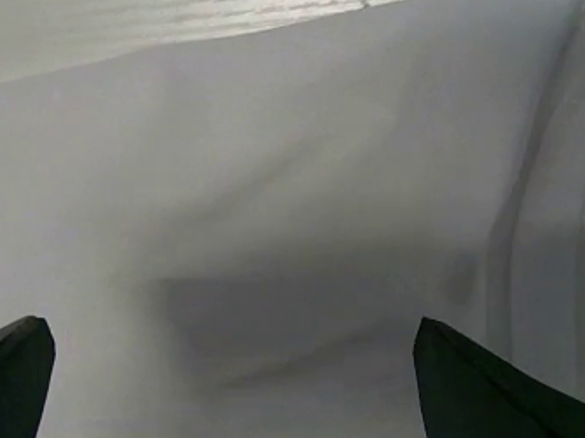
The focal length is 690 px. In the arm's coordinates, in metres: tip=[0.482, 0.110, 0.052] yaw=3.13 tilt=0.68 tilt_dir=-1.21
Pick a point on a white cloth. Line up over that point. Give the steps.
White cloth: pixel (234, 219)
Where the gripper would land: (274, 290)
Gap right in the picture ~ -0.010 m
Gap up in the picture ~ 0.019 m
Picture right, in the arm's axes = (cos(yaw), sin(yaw)) = (cos(3.13), sin(3.13)) = (-1.000, 0.012)
Picture up, in the arm's axes = (-sin(yaw), cos(yaw)) = (-0.012, -1.000)
Move = gap right * picture right + gap up * picture up = -0.010 * (-1.000, 0.012) + 0.019 * (-0.012, -1.000) = (0.010, -0.019) m
Goal = tip + move = (0.482, 0.110) + (0.010, -0.019) = (0.492, 0.091) m
Distance to move = sqrt(0.010**2 + (-0.019)**2) = 0.021 m
Lined up to begin with (within 0.02 m)? 0.021 >= 0.02, so no
